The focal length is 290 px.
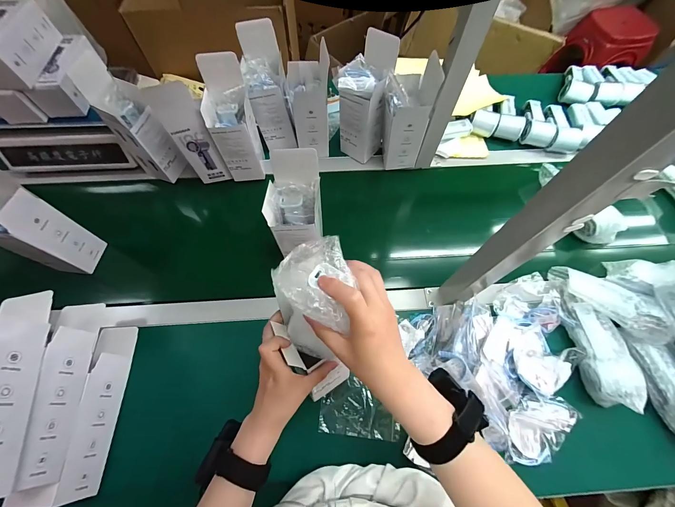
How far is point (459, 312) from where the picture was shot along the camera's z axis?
0.506m

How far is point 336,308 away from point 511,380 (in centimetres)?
39.7

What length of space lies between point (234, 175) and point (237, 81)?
0.198 meters

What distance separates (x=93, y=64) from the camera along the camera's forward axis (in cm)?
48.8

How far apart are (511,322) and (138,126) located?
78.1 cm

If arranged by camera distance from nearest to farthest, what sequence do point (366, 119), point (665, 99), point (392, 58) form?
point (665, 99), point (392, 58), point (366, 119)

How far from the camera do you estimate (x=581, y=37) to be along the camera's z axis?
151.3cm

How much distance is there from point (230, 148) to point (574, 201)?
57.4 cm

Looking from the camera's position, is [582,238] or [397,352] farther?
[582,238]

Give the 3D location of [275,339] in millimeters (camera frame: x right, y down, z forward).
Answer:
(-71, 98, 330)

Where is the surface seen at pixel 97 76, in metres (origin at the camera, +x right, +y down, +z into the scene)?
(-0.411, -0.302, 0.496)

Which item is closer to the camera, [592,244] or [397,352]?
[397,352]

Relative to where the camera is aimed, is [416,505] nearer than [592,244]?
Yes

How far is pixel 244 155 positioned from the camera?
0.616 metres

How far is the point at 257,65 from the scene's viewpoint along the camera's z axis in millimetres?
565

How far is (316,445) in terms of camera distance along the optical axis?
1.523 feet

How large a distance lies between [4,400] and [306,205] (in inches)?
17.39

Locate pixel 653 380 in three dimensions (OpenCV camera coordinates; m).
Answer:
(0.525, 0.210, 0.482)

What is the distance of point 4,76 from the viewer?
1.664 ft

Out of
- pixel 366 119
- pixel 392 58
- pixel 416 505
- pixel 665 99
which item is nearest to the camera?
pixel 665 99

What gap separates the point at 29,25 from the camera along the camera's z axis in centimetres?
52.9

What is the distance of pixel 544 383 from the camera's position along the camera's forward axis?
47.0cm

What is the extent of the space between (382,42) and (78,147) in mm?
681
